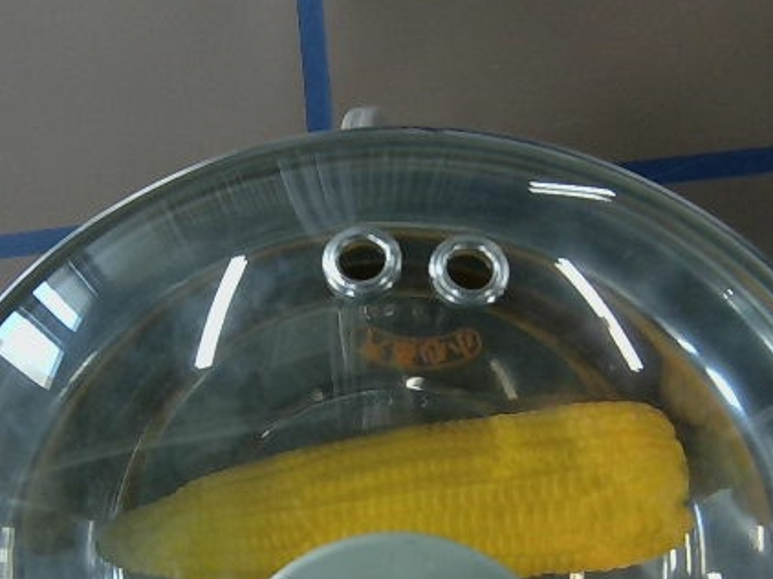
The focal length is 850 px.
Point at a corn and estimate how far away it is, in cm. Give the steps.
Position in the image: (572, 488)
Edge pixels: (102, 533), (685, 477)
Apparent size = sqrt((685 - 102)**2 + (533 - 477)**2) = 586 px
Physical size ~ 16.9 cm
Depth = focal length * physical size / apparent size = 850 * 16.9 / 586 = 24.5 cm
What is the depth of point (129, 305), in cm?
21.6
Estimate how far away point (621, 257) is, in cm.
20.8
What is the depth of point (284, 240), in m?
0.22
